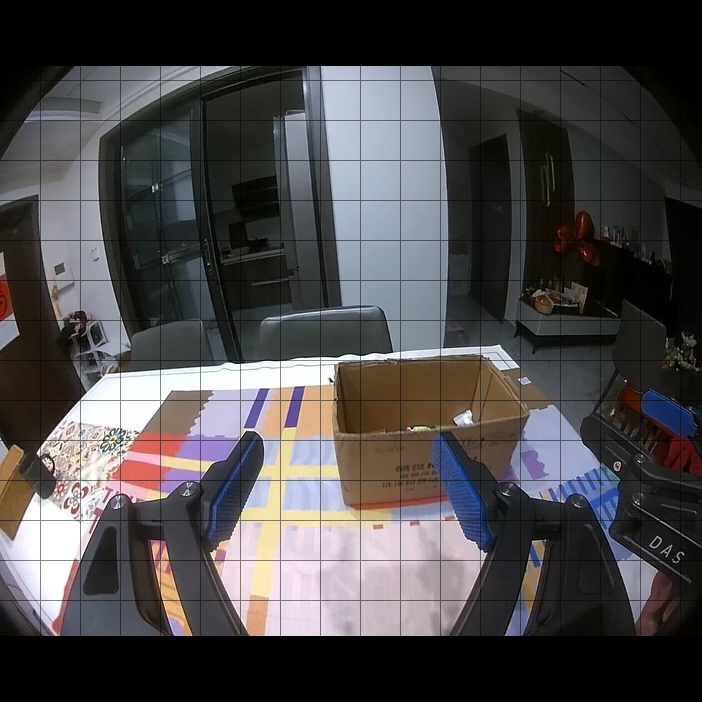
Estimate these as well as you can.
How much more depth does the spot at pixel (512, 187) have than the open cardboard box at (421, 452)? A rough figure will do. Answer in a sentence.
Subtracting the depth of the open cardboard box at (421, 452) from that of the spot at pixel (512, 187) gives 1.5 m.

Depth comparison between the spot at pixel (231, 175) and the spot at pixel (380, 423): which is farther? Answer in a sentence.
Out of the spot at pixel (231, 175) and the spot at pixel (380, 423), the one further from the camera is the spot at pixel (231, 175).

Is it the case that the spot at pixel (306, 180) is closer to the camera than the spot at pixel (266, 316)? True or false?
True

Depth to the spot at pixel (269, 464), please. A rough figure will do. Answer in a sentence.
The camera is separated from the spot at pixel (269, 464) by 0.4 m.

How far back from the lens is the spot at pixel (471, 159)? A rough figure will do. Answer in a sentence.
In camera coordinates, the spot at pixel (471, 159) has a depth of 2.4 m.

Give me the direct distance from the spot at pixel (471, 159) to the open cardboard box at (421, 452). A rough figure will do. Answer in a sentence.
The vector from the spot at pixel (471, 159) to the open cardboard box at (421, 452) has a length of 3.7 m.

